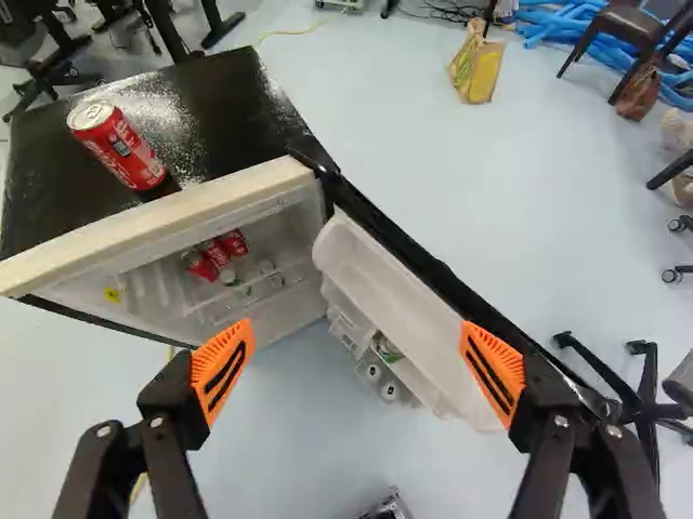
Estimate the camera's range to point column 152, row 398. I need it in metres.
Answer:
0.104 metres.
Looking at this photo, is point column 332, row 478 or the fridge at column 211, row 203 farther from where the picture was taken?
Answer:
Point column 332, row 478.
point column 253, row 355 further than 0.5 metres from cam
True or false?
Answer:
True.
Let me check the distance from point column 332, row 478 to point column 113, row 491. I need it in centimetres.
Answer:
100.0 centimetres.
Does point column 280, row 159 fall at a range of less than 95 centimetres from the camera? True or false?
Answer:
True.
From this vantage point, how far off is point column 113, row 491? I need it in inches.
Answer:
3.5 inches.
